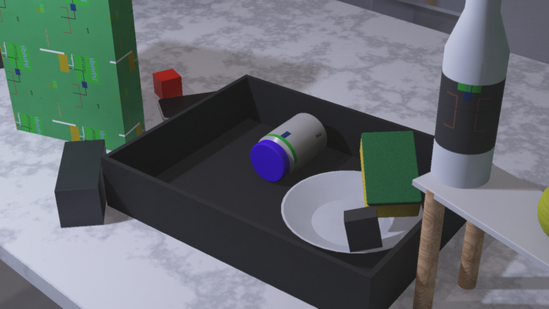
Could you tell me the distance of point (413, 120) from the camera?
4.086ft

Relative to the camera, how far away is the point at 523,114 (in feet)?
4.127

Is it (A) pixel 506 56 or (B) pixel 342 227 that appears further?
(B) pixel 342 227

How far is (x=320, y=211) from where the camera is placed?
102.7 centimetres

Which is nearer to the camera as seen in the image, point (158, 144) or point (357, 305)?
point (357, 305)

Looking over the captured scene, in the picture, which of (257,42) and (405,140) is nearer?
(405,140)

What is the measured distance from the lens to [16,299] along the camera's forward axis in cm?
213.4

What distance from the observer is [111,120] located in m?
1.143

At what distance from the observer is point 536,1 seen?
168.2 centimetres

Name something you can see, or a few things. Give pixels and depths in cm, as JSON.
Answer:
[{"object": "sponge", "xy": [390, 173], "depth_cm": 95.8}, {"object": "box", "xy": [81, 184], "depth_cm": 99.2}, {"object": "cube", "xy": [167, 84], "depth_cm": 129.6}]

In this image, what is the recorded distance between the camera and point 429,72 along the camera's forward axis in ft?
4.565

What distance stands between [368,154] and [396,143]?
0.038 metres

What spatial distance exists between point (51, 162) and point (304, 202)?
0.383 metres

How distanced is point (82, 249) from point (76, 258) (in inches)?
0.72

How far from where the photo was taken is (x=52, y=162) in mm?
1148

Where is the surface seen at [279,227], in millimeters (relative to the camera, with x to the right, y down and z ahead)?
(7, 92, 1005)

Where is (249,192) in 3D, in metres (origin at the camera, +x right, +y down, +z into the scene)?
(-0.034, 0.051, 1.073)

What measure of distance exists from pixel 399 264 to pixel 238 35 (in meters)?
0.784
